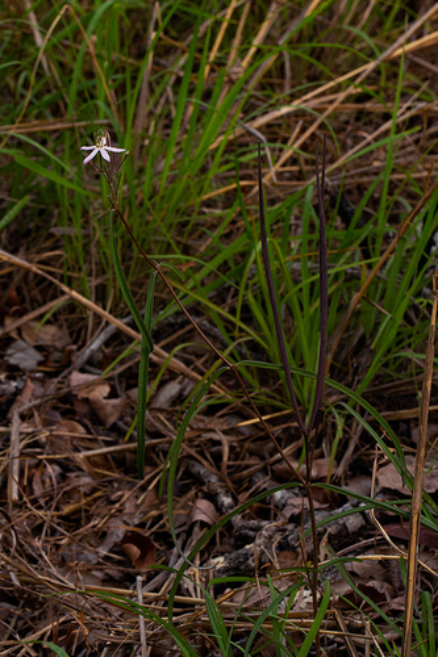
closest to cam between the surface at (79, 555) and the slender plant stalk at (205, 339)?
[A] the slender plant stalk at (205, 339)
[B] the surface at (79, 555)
A
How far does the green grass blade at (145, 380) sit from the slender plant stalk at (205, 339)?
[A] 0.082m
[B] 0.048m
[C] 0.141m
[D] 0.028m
D
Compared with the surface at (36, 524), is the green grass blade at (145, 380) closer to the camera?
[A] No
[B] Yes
B
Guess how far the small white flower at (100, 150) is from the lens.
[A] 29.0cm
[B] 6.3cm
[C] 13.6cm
A
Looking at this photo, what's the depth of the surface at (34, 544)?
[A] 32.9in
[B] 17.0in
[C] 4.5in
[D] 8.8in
B
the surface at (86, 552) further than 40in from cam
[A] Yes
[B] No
B
